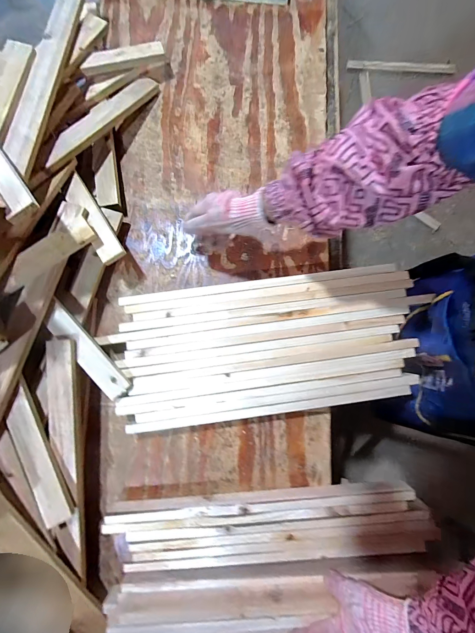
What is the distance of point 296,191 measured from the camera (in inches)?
14.44

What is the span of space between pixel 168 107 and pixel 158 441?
67.5 cm

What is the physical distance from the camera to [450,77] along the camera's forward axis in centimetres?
132.6

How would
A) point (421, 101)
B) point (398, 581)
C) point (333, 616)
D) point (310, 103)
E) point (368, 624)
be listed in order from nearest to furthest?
point (421, 101) < point (368, 624) < point (333, 616) < point (398, 581) < point (310, 103)

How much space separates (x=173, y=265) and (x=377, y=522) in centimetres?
56.2

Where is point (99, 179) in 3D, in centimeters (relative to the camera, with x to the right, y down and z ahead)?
(-26.6, -26.5, 55.2)

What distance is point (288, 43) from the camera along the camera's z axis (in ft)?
1.974

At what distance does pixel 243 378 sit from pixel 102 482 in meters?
0.322

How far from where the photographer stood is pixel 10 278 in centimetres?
45.3

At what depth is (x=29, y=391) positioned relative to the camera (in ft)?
1.536

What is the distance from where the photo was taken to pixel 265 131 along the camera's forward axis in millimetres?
584

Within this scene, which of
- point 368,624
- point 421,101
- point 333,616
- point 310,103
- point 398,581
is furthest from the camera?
point 310,103

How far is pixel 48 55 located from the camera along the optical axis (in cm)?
51.4

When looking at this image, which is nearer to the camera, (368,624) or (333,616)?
(368,624)

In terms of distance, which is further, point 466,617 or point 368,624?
point 368,624

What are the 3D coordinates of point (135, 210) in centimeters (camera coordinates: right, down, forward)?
(-20.6, -21.4, 57.6)

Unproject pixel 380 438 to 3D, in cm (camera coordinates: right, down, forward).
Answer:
(57.8, 49.1, 115.5)

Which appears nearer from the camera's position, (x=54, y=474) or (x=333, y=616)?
(x=333, y=616)

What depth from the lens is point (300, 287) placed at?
509mm

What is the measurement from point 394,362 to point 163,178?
21.98 inches

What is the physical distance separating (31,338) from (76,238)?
0.176 metres

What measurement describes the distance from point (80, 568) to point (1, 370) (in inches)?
13.35

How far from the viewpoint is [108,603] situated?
18.37 inches
